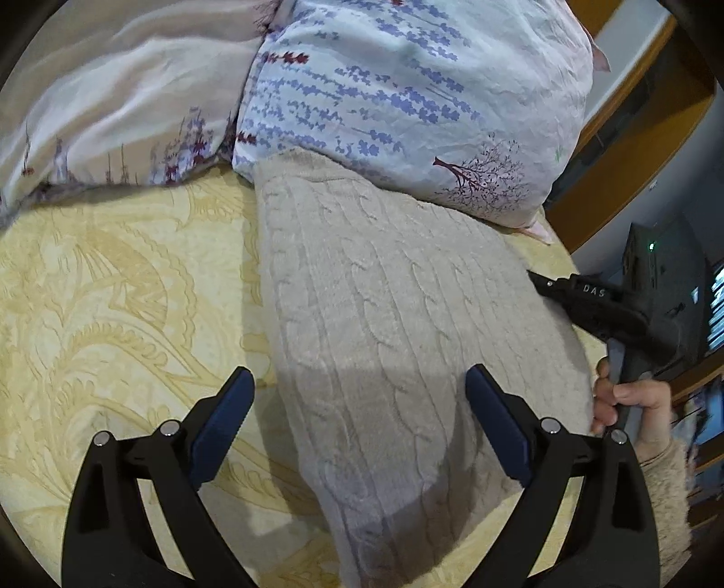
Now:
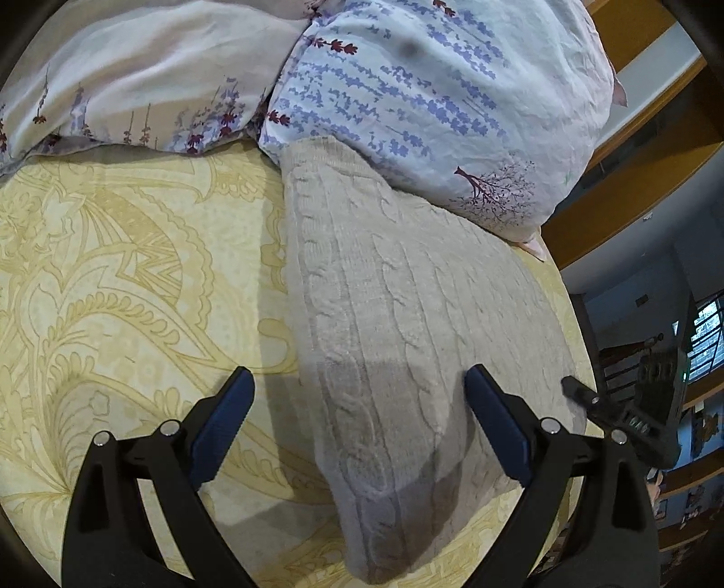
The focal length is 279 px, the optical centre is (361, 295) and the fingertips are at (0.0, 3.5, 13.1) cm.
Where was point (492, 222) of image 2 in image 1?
[486, 210]
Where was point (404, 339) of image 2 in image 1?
[376, 339]
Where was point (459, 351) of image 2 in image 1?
[441, 348]
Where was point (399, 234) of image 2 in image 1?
[374, 234]
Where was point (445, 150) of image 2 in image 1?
[419, 143]
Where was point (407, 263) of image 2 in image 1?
[378, 262]
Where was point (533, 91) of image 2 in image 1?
[501, 66]
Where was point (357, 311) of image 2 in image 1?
[325, 315]
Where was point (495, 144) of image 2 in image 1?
[471, 128]
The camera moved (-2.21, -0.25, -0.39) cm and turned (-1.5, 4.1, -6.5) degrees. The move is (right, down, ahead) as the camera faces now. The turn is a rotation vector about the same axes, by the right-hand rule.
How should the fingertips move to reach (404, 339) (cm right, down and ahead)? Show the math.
Match in image 1: (376, 339)
Lens distortion: small
Corrected for the turn = (376, 339) rotated by (1.5, -4.1, 6.5) degrees = (351, 332)
Disparity in x = 351 - 404 = -53 px
Pixels from centre = 351 - 361 = -10 px
Depth = (focal length * move right - pixels from centre * move ahead) / disparity = (279 * (-2.21) - (-10) * (-0.39)) / (-53) = (-616.59 - 3.9) / (-53) = -620.49 / (-53) = 11.7 cm
Right of the camera = (x - centre x) * depth / focal length = (404 - 361) * 11.7 / 279 = 1.8 cm
Down from the camera = (y - centre y) * depth / focal length = (339 - 295) * 11.7 / 279 = 1.8 cm
Offset = (right, down, depth) - fingertips = (1.8, 1.8, 11.7) - (0.0, 3.5, 13.1) = (1.8, -1.7, -1.4) cm
Between the fingers? no
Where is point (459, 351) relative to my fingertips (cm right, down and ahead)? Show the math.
Match in image 1: (441, 348)
Lens distortion: small
Corrected for the turn = (441, 348) rotated by (1.5, -4.1, 6.5) degrees = (414, 347)
Disparity in x = 414 - 459 = -45 px
Pixels from centre = 414 - 361 = 53 px
Depth = (focal length * move right - pixels from centre * move ahead) / disparity = (279 * (-2.21) - 53 * (-0.39)) / (-45) = (-616.59 - (-20.67)) / (-45) = -595.92 / (-45) = 13.2 cm
Right of the camera ~ 4.9 cm
Down from the camera ~ 2.8 cm
Offset = (right, down, depth) - fingertips = (4.9, 2.8, 13.2) - (0.0, 3.5, 13.1) = (4.9, -0.7, 0.1) cm
Between the fingers? maybe
